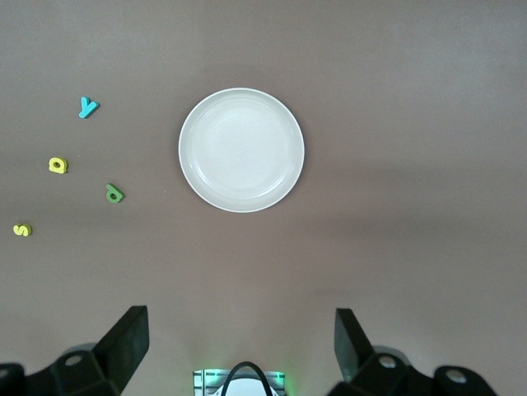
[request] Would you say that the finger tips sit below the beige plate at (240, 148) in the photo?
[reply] yes
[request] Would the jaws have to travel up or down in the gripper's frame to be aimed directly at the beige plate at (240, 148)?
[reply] up
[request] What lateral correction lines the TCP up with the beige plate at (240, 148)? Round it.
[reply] 3 cm to the left
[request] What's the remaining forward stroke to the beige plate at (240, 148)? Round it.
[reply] roughly 37 cm
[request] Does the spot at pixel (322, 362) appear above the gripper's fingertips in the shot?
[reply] no
